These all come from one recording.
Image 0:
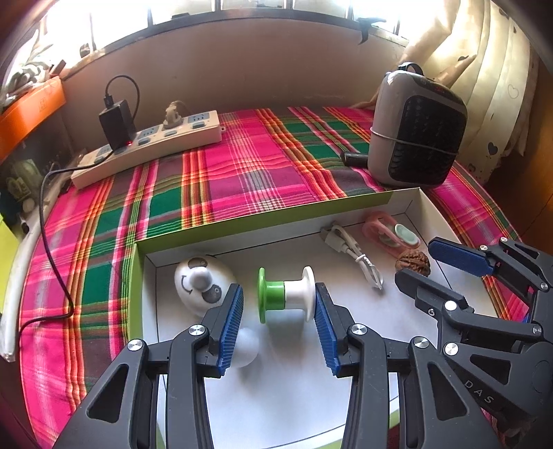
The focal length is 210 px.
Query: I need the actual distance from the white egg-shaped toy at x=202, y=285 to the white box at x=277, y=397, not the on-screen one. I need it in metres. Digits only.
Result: 0.081
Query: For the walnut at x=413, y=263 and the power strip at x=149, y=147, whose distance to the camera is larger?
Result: power strip
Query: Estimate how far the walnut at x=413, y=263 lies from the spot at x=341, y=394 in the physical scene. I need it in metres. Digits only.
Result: 0.102
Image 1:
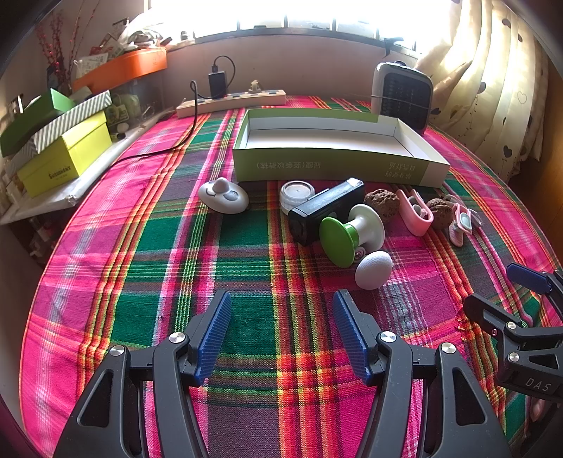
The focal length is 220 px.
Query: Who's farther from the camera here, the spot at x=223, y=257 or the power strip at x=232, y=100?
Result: power strip at x=232, y=100
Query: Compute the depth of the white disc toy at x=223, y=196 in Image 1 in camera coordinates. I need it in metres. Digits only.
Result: 0.158
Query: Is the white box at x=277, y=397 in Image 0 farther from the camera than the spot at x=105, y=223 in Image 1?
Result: no
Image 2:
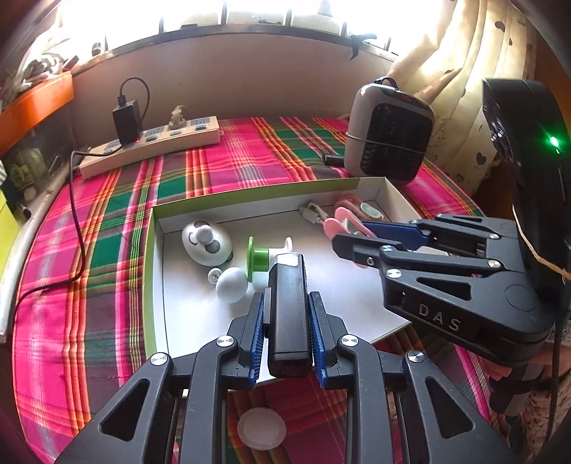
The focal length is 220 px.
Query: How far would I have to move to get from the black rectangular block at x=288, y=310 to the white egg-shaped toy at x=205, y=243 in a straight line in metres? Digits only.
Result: 0.089
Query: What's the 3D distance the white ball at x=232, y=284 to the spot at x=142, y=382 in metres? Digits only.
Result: 0.090
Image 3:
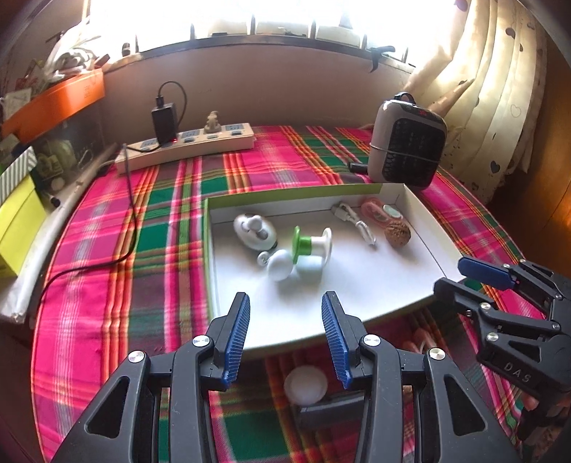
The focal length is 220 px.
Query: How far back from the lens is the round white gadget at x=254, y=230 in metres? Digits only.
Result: 0.197
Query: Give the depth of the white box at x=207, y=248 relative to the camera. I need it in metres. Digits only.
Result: 0.166
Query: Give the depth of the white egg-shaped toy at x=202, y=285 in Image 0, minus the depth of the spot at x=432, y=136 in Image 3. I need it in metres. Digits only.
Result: -0.125
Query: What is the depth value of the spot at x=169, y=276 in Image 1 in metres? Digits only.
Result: 0.135
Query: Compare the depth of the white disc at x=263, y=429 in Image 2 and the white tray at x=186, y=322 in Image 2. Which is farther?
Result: white tray
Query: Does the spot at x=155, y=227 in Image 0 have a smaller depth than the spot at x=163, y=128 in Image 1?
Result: yes
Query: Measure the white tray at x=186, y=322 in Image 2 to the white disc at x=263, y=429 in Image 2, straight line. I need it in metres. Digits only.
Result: 0.088
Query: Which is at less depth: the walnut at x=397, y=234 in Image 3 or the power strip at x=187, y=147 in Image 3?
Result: walnut
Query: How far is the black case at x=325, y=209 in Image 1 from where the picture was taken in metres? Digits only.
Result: 0.140
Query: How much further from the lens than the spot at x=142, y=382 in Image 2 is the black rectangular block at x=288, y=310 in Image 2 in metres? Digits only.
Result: 0.049
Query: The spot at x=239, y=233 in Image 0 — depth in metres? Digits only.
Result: 0.144
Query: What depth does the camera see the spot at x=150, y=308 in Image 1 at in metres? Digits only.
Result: 0.117
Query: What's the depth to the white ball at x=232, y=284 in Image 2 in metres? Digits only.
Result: 0.138
